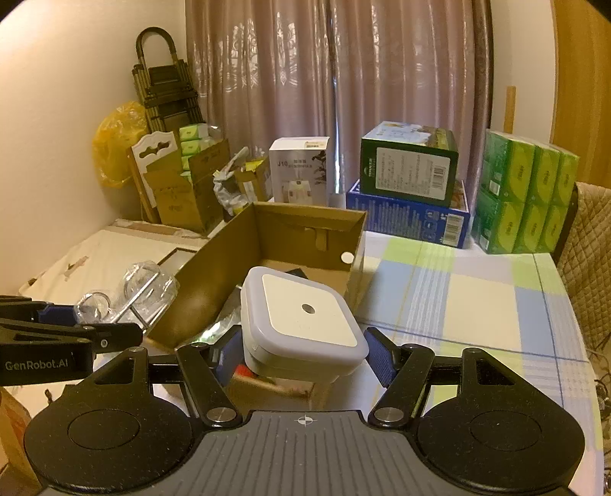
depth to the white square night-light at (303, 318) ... 0.12 m.
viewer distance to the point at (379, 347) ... 0.11 m.
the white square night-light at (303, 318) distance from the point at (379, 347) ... 0.03 m.
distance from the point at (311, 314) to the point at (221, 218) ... 1.41 m.
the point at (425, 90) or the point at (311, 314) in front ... The point at (311, 314).
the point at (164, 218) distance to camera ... 1.32 m.
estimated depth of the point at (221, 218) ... 1.44 m.
